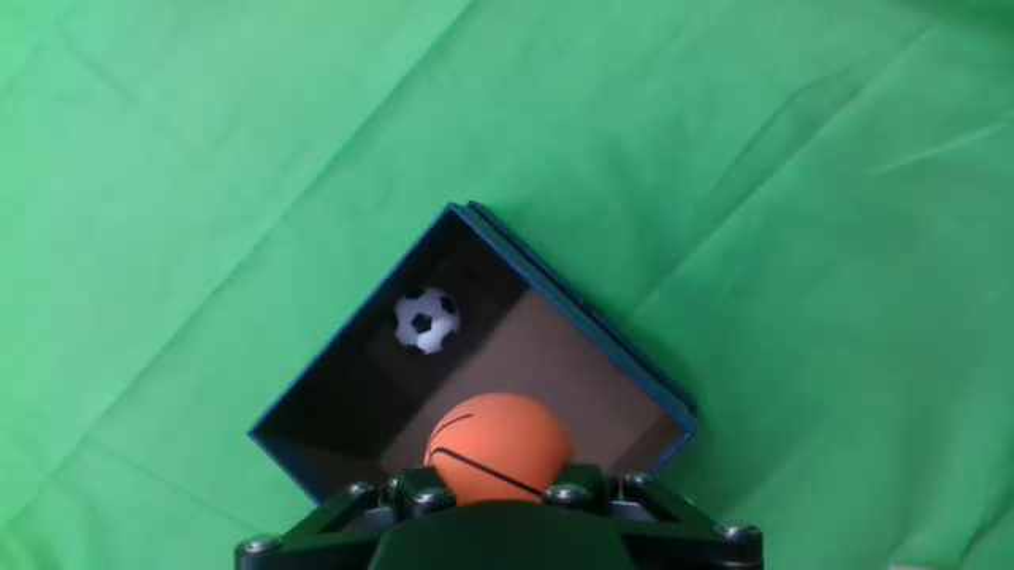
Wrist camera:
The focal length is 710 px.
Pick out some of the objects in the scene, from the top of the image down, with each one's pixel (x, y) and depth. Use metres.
- small soccer ball: [426, 320]; 0.363 m
- dark blue box: [366, 407]; 0.398 m

